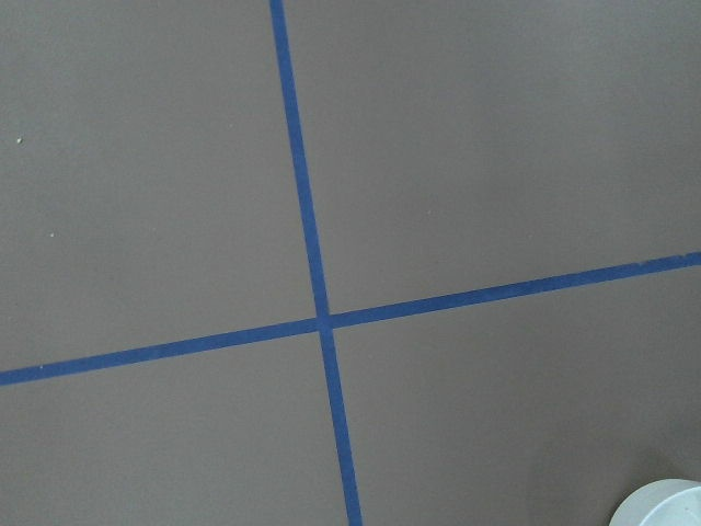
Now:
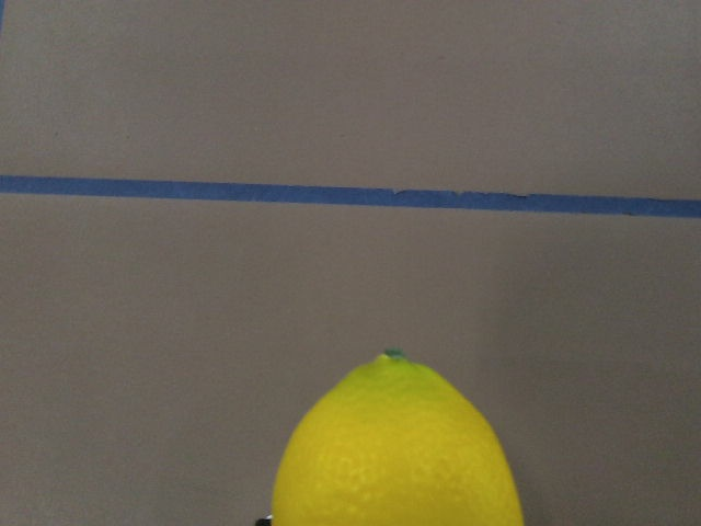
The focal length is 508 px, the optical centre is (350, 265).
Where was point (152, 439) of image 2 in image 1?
[517, 474]
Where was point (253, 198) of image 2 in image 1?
[542, 290]
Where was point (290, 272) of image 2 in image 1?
[582, 337]
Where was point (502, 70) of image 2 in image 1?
[694, 158]
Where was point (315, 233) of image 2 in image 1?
[593, 306]
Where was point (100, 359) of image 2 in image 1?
[464, 428]
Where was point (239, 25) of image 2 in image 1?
[495, 160]
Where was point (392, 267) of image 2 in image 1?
[652, 318]
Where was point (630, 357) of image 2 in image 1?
out of view
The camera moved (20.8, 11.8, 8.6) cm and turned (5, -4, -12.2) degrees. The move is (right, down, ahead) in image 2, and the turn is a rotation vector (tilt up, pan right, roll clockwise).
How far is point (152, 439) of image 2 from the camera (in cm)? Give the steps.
In image 1: (517, 474)
Lens distortion: small
With the camera's turn undone = (517, 474) rotated by (-5, 4, 12.2) degrees = (509, 571)
Disparity in x = 509 - 152 = 357 px
Pixels from centre = 509 - 350 = 159 px
Depth = (focal length * move right - pixels from centre * move ahead) / disparity = (508 * 20.8 - 159 * 8.6) / 357 = (10566.4 - 1367.4) / 357 = 9199 / 357 = 25.8 cm
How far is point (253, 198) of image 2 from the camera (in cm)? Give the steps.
In image 1: (542, 290)
Lens distortion: small
With the camera's turn undone = (542, 290) rotated by (-5, 4, 12.2) degrees = (571, 382)
Disparity in x = 571 - 253 = 318 px
Pixels from centre = 571 - 350 = 221 px
Depth = (focal length * move right - pixels from centre * move ahead) / disparity = (508 * 20.8 - 221 * 8.6) / 318 = (10566.4 - 1900.6) / 318 = 8665.8 / 318 = 27.3 cm
